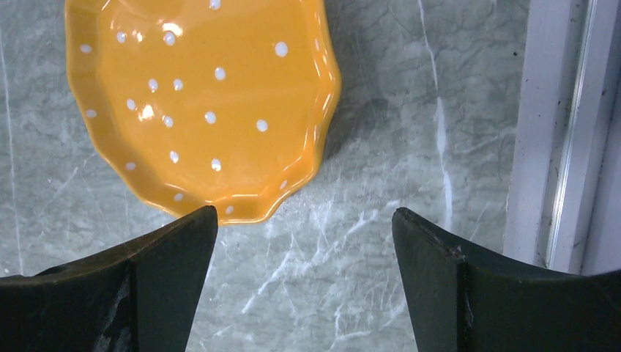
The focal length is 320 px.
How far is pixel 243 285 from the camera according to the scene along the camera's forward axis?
0.26m

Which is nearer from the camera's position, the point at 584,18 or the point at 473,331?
the point at 473,331

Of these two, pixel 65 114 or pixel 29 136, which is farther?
pixel 29 136

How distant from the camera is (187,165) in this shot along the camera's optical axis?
0.23m

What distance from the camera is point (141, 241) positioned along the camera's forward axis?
9.9 centimetres

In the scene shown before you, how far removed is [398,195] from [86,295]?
0.17m

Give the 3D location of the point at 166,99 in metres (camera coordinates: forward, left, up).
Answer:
(0.219, 0.104, 0.052)

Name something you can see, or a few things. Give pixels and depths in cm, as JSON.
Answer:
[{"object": "aluminium rail", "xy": [556, 132], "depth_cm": 17.4}]

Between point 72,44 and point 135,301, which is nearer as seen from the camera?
point 135,301

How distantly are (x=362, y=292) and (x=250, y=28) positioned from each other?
0.625 ft

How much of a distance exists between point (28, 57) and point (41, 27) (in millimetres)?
33

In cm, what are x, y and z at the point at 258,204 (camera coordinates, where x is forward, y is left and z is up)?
(21.4, 3.9, -2.0)

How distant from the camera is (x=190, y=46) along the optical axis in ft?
0.67

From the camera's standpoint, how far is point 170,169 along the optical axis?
236 millimetres

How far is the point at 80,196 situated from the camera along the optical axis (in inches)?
11.60

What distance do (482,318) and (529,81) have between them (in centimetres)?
14.3

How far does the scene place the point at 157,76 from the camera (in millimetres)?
216

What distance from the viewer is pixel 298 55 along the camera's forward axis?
184 mm
